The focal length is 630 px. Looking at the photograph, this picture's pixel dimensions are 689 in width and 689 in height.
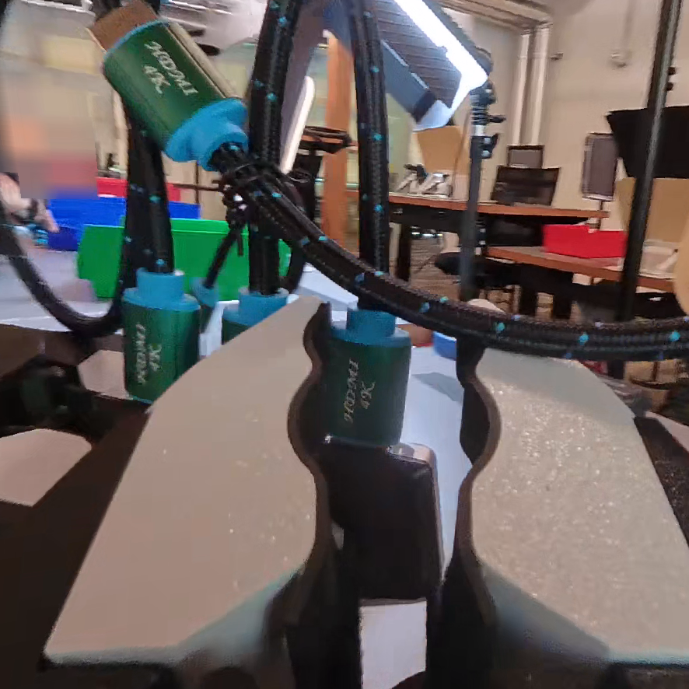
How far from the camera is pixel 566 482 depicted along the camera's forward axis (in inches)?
3.17

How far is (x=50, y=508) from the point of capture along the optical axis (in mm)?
82

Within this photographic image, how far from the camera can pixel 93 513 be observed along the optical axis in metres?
0.081

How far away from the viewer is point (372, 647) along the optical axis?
12.61 inches

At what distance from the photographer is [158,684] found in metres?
0.064

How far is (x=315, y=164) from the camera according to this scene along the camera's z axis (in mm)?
4530

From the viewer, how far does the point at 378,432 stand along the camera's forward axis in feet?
0.438

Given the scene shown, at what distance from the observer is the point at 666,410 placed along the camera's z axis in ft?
8.329
